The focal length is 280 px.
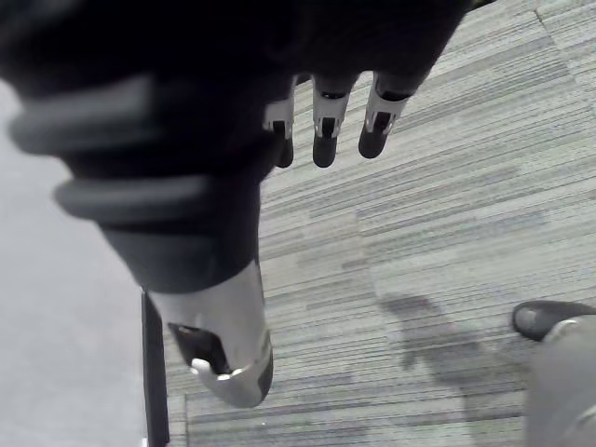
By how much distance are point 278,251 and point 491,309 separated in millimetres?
450

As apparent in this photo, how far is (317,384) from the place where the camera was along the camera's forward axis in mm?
580

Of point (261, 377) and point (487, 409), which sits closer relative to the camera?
point (261, 377)

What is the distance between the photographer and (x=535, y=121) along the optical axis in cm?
56.0

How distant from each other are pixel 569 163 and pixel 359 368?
55.9 centimetres

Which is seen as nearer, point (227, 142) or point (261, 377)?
point (227, 142)

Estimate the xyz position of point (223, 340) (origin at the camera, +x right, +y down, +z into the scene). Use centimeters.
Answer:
(-1.6, 2.5, 6.6)

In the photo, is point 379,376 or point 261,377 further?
point 379,376

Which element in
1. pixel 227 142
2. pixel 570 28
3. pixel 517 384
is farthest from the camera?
pixel 570 28

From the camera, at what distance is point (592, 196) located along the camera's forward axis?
1.606ft

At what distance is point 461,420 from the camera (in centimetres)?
47.2

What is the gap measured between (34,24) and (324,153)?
14.8 centimetres

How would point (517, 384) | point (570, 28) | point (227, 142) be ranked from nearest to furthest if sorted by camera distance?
point (227, 142) → point (517, 384) → point (570, 28)

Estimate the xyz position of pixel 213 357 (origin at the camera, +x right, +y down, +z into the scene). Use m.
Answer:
(-0.019, 0.030, 0.068)

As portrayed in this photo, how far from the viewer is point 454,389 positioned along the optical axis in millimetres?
488

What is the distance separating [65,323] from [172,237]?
0.68 m

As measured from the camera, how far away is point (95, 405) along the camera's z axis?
560 mm

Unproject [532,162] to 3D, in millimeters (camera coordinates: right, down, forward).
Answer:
(472, -138, 541)

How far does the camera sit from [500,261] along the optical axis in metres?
0.51

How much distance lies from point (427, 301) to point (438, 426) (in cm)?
21.3

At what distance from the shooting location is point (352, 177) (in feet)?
2.24

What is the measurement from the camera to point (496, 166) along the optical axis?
0.56m

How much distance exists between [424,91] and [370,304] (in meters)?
0.52
